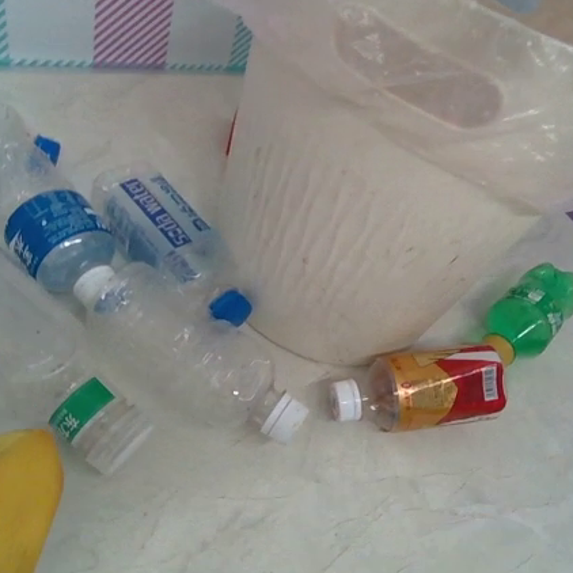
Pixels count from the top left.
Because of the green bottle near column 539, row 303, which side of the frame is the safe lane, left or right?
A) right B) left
B) left
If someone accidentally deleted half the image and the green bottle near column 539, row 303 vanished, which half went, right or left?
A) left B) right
B) right
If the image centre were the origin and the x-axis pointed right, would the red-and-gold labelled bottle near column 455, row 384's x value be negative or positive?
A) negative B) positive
B) positive
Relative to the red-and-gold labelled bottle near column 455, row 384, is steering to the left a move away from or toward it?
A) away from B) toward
A) away from
